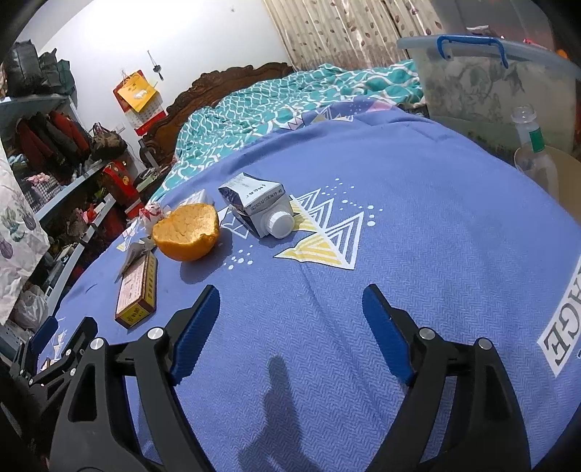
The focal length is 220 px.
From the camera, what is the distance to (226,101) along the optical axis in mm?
1749

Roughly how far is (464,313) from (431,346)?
2.83 inches

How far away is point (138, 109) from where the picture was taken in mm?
1560

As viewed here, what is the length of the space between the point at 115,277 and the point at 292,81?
1.985 meters

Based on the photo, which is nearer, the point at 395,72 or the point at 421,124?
the point at 421,124

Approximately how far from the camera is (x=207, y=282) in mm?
224

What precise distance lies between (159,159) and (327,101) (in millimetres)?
1897

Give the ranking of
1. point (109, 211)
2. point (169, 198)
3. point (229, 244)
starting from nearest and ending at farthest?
point (229, 244)
point (169, 198)
point (109, 211)

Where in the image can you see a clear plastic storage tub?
[490, 80]

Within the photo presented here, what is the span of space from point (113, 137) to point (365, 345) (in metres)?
2.425

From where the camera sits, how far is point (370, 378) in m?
0.102

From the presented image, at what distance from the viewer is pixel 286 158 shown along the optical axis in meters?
0.414

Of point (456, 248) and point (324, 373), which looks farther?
point (456, 248)

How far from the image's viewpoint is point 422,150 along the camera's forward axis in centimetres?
25.0

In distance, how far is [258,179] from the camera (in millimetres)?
249

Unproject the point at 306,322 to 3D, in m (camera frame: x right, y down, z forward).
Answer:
(0.012, 0.062, 0.148)

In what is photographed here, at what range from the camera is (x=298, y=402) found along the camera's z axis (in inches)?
4.19

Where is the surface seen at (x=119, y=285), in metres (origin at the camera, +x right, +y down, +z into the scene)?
(-0.307, 0.093, 0.312)
